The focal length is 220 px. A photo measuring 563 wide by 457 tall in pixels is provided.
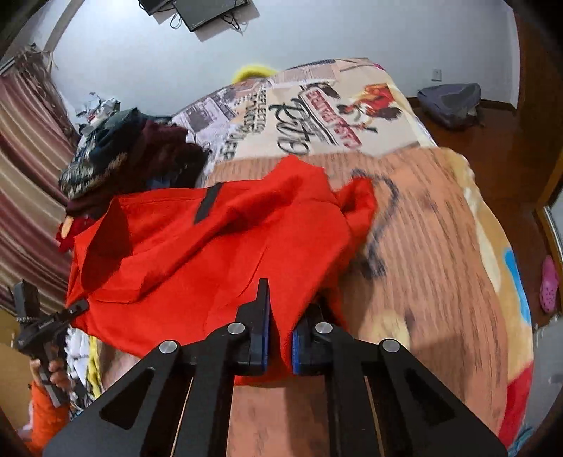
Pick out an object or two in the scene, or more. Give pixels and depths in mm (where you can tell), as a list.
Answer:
- grey bag [450,104]
- pink clog [549,288]
- bed [422,246]: 160 mm
- striped curtain [28,183]
- black strip [206,207]

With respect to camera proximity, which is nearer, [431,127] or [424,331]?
[424,331]

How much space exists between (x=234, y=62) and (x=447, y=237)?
143.5cm

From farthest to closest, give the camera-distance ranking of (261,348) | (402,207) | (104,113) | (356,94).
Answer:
(104,113) > (356,94) > (402,207) > (261,348)

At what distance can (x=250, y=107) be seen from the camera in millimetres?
537

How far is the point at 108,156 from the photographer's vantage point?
264 mm

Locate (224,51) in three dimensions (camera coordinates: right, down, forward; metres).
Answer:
(-0.298, -1.115, 0.963)

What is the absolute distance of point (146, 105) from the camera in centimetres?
128.6

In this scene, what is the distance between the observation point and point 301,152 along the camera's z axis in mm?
360

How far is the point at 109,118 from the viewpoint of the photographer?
3.750 feet

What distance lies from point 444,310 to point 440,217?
97 mm

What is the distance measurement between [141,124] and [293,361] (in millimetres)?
399

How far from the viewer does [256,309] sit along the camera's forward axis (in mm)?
86

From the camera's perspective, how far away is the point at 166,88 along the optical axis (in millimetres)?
1177

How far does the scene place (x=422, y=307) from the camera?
12.7cm

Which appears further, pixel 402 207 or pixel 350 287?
pixel 402 207

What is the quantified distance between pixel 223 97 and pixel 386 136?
0.539 meters

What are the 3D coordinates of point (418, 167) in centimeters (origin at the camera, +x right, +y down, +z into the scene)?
(19.0, -8.4, 22.6)
